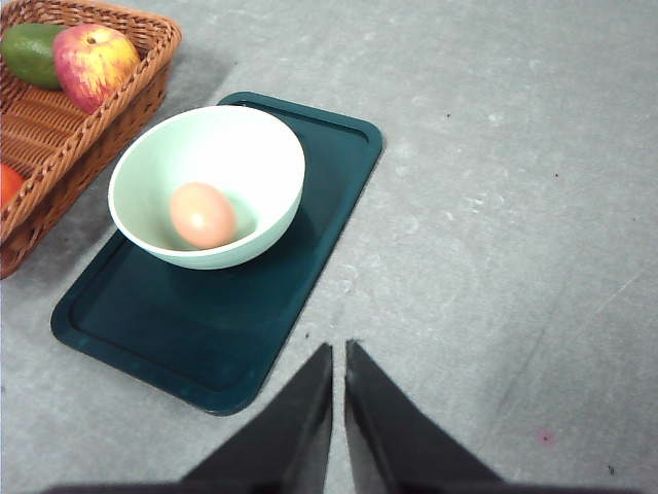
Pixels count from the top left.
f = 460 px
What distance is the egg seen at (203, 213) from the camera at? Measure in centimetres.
32.1 centimetres
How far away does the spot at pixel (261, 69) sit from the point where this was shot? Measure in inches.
18.7 inches
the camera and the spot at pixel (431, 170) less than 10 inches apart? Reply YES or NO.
NO
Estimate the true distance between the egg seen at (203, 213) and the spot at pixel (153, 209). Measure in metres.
0.046 metres
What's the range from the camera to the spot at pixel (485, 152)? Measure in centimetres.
39.7 centimetres
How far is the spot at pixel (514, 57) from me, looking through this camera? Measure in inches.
18.2 inches
